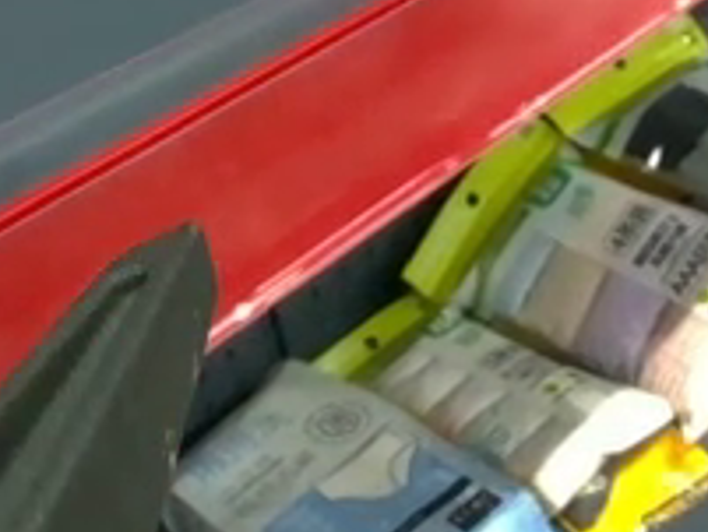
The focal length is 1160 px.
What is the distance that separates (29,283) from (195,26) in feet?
0.193

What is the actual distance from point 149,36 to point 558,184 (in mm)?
578

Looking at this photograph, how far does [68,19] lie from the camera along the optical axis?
0.240 meters

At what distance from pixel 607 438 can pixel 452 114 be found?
42.7 cm

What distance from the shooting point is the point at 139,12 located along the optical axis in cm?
23.9

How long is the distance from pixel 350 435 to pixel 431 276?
16.4 centimetres

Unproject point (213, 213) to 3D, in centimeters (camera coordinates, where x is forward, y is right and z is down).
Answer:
(22.6, -2.5, -1.0)

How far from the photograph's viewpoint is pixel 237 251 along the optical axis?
23.0 centimetres

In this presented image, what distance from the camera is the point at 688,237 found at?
703 millimetres

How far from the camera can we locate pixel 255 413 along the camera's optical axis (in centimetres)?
73.1

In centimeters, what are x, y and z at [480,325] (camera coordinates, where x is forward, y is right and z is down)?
(77.9, 8.7, 4.1)

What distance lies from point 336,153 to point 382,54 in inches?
0.92

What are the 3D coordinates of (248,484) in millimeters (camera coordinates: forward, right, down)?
(673, -57, 124)

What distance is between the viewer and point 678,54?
816mm

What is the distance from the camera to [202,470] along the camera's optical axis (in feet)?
2.285

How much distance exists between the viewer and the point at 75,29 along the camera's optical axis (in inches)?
9.34

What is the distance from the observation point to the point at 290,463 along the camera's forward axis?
680 mm
